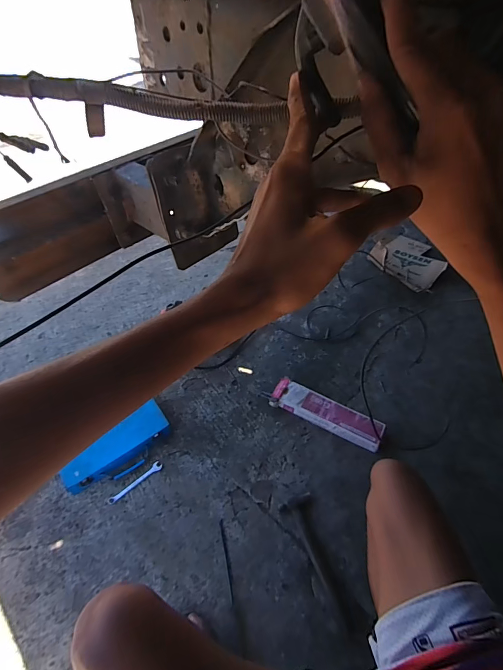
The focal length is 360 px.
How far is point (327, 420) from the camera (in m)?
1.024
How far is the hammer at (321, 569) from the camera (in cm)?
80.9
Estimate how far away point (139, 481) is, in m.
0.956
